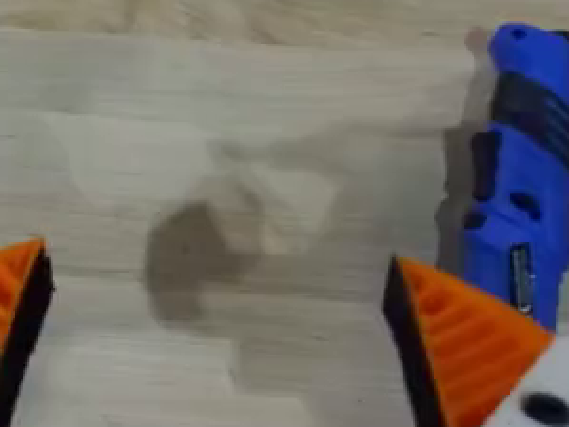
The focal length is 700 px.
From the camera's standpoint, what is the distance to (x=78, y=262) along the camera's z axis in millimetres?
382

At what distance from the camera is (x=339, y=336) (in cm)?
39.0

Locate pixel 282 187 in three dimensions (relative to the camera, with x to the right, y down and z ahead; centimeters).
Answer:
(-0.2, -1.4, 38.7)

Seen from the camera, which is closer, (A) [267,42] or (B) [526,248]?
(B) [526,248]

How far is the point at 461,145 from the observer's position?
39.1 centimetres

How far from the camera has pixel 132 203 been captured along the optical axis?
1.255 ft

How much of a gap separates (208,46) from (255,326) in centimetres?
15.8

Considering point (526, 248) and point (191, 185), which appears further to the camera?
point (191, 185)

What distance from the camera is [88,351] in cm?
38.3

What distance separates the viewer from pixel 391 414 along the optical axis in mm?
393

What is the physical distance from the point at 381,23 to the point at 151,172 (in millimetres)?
150

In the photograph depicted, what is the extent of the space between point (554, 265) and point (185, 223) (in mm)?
188

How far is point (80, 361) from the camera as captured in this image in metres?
0.383

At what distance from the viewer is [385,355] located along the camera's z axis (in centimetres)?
39.2

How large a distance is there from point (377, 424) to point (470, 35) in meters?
0.218

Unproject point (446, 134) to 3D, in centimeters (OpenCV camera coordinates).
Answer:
(8.6, -4.3, 39.1)

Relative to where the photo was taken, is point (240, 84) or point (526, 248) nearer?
point (526, 248)

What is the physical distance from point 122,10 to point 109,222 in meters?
0.119

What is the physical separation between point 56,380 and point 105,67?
17.9cm

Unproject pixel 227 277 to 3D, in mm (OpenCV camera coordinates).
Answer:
(-32, 35, 386)

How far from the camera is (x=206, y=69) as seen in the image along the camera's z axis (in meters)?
0.383
